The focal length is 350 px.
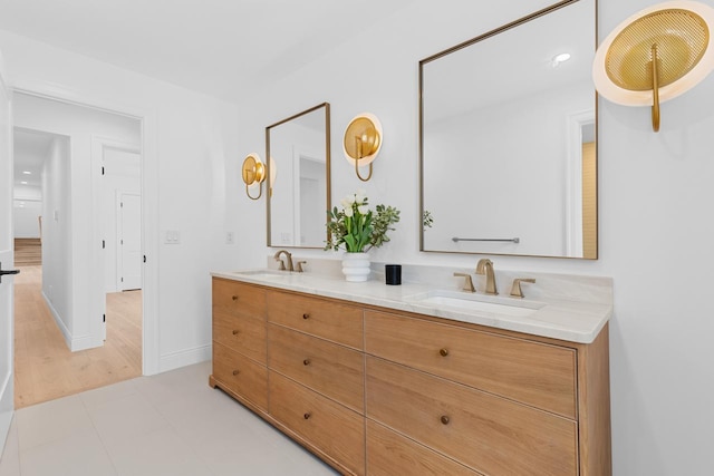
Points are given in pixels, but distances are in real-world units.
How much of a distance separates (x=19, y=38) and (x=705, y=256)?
3.72 metres

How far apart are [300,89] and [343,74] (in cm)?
48

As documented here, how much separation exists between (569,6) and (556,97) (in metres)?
0.36

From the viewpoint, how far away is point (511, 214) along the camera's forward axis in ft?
5.30

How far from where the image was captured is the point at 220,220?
130 inches

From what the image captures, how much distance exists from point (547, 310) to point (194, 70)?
2.90 m

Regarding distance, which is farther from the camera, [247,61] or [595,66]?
[247,61]

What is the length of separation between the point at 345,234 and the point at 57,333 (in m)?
3.99

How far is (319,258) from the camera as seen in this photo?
2.54 meters

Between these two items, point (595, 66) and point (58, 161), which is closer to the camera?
point (595, 66)

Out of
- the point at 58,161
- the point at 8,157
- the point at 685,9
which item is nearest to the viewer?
the point at 685,9

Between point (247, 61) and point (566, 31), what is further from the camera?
point (247, 61)

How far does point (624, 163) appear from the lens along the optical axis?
1.33 metres

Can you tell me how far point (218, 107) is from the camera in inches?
129

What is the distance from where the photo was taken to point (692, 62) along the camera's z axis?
1.14 meters

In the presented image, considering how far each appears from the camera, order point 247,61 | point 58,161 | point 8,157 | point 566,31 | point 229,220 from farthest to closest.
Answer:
point 58,161 > point 229,220 > point 247,61 > point 8,157 > point 566,31

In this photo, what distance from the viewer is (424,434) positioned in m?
1.30

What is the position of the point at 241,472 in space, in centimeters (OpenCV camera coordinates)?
(-55, 111, 167)

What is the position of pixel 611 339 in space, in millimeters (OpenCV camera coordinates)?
(972, 387, 1346)

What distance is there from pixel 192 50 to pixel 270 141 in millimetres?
824

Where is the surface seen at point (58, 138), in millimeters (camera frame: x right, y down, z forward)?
(-3304, -1099, 3908)

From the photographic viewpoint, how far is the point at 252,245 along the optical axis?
319 cm

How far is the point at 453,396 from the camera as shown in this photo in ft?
3.97
